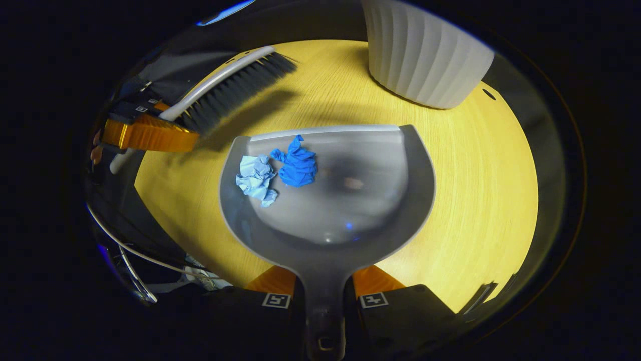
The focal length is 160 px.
Input: How much farther from the camera is pixel (319, 93) than pixel (378, 206)?
Output: Pixel (319, 93) sits 2.9 inches further back.
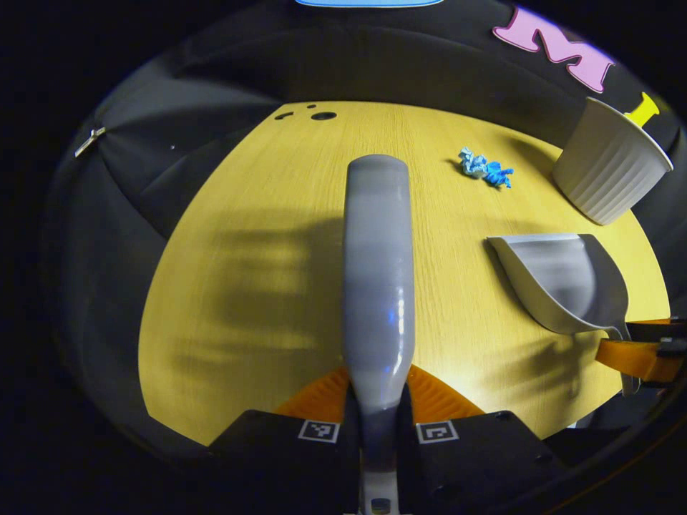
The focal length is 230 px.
Input: How much farther from the camera is pixel (441, 106) than pixel (542, 366)?
Output: Pixel (441, 106) sits 11.0 inches further back.
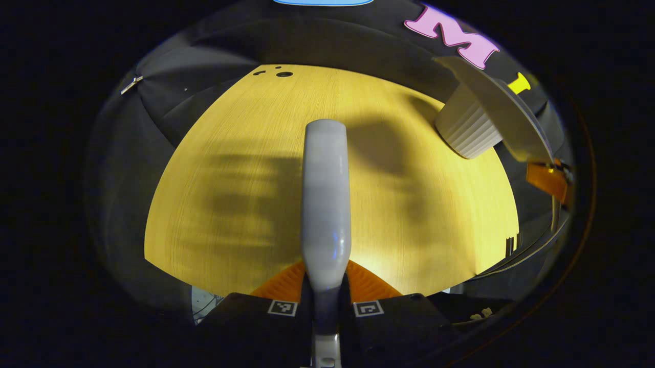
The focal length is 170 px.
Input: How much farther from the camera is pixel (195, 199) than pixel (208, 248)?
Output: Pixel (195, 199) sits 1.1 inches further back.
